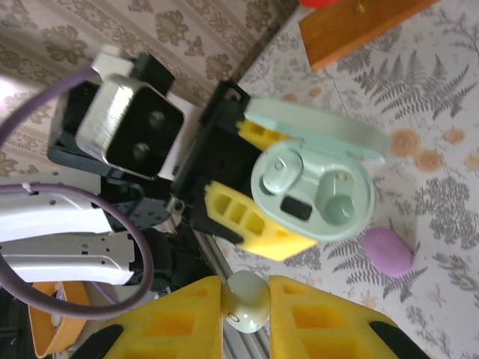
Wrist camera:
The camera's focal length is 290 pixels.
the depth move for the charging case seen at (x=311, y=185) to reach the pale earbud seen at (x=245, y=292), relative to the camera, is closer
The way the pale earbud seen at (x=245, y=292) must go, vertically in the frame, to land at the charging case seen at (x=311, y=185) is up.
